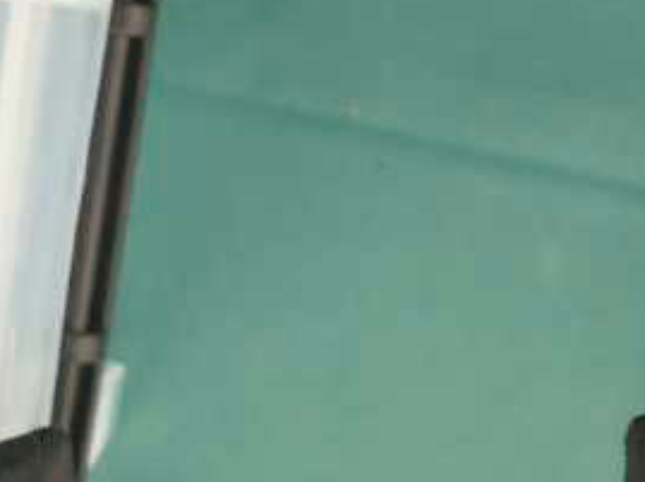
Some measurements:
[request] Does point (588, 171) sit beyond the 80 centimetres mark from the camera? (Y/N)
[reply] N.
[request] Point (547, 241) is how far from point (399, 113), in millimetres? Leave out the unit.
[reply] 48
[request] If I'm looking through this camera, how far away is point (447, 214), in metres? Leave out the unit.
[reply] 0.384
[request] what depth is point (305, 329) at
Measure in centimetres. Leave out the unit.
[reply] 39.2
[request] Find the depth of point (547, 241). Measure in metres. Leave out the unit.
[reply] 0.383
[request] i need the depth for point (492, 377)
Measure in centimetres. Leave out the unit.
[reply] 38.9
